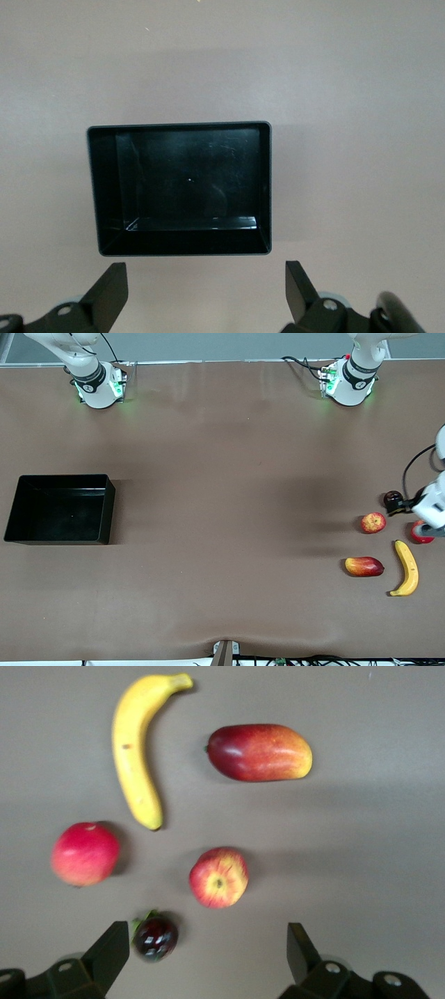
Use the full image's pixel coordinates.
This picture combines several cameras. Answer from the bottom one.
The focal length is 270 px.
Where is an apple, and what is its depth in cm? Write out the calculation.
Pixel: (218, 877)
Opposite edges: (211, 849), (225, 907)
Size in the image = sqrt((225 - 211)^2 + (907 - 849)^2) = 60 px
Actual size ≈ 7.2 cm
Distance from the camera = focal length * actual size / size in the image = 270 * 7.2 / 60 = 32.4 cm
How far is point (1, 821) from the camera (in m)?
0.379
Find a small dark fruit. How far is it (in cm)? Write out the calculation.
Pixel: (154, 936)
Opposite edges: (139, 953), (171, 922)
Size in the image = sqrt((171 - 139)^2 + (953 - 922)^2) = 45 px
Actual size ≈ 5.6 cm
Distance from the camera = focal length * actual size / size in the image = 270 * 5.6 / 45 = 33.6 cm
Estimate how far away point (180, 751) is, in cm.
34.7
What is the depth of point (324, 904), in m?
0.373
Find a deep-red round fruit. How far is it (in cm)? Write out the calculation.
Pixel: (84, 853)
Opposite edges: (66, 882), (104, 826)
Size in the image = sqrt((104 - 66)^2 + (882 - 826)^2) = 68 px
Actual size ≈ 8.1 cm
Distance from the camera = focal length * actual size / size in the image = 270 * 8.1 / 68 = 32.2 cm
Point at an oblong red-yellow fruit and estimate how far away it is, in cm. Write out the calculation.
Pixel: (260, 752)
Opposite edges: (207, 755), (311, 751)
Size in the image = sqrt((311 - 207)^2 + (755 - 751)^2) = 104 px
Actual size ≈ 11.8 cm
Distance from the camera = focal length * actual size / size in the image = 270 * 11.8 / 104 = 30.6 cm
